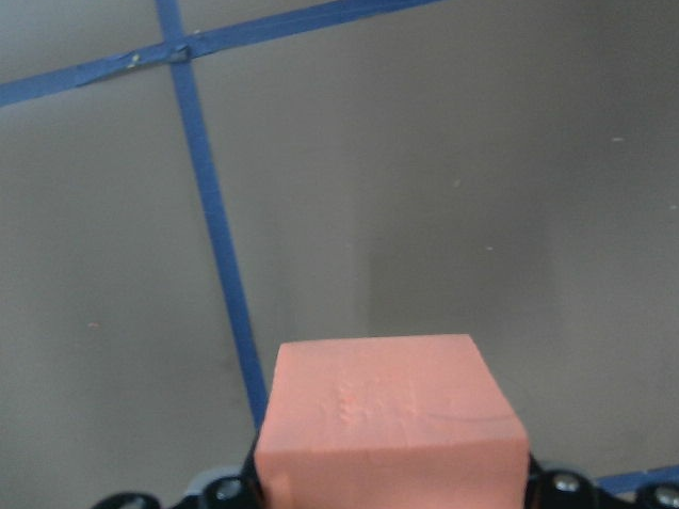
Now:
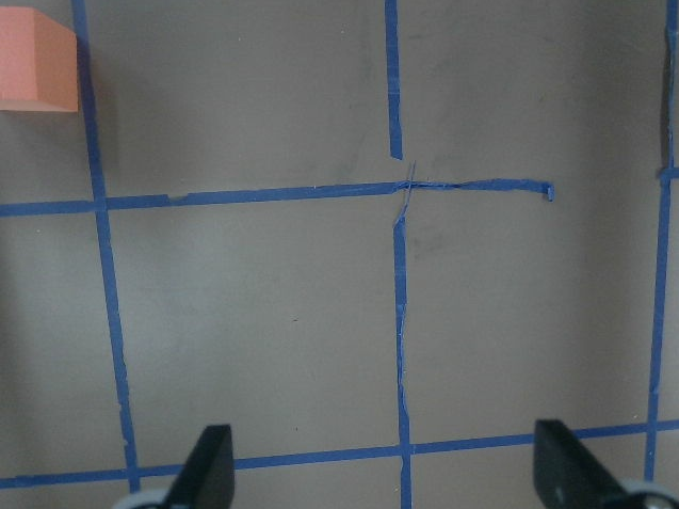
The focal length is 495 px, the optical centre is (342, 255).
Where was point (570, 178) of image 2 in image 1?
out of view
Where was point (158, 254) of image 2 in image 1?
out of view
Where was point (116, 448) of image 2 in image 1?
out of view
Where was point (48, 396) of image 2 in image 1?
out of view
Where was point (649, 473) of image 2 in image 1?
out of view
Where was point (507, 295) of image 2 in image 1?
out of view
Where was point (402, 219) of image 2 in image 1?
out of view
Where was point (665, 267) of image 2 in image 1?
out of view
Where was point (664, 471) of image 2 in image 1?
out of view
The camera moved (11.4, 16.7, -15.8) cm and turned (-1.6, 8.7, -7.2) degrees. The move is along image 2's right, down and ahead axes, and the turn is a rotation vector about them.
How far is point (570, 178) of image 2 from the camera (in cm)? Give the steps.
In image 1: out of view, so can't triangulate
Depth by eye ≈ 42.8 cm
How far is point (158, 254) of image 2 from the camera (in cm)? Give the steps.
In image 1: out of view, so can't triangulate
Depth by eye ≈ 41.4 cm
